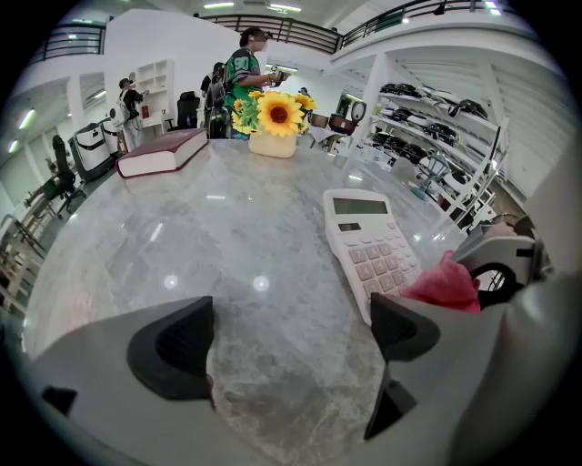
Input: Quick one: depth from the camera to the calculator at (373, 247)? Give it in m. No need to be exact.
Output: 0.14 m or so.
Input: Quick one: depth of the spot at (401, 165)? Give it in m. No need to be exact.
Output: 1.07 m or so.
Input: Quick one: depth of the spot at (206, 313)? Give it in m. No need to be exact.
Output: 0.08 m or so.
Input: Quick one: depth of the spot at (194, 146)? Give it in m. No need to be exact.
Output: 0.26 m or so.
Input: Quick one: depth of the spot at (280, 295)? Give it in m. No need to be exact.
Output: 0.11 m or so.
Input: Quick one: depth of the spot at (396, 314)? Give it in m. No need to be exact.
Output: 0.07 m or so.
